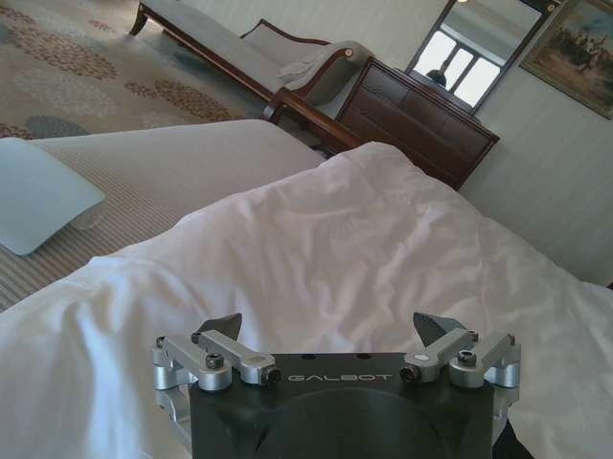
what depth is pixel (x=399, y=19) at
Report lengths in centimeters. That's 306.9 cm.
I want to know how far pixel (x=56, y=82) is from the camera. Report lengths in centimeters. I'd say 189.5 cm.
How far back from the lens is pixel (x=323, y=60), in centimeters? Around 271.9 cm.
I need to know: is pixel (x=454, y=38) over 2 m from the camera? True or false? true
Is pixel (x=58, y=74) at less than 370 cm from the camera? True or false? true
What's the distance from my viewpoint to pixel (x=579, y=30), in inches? It's about 106.6 in away.
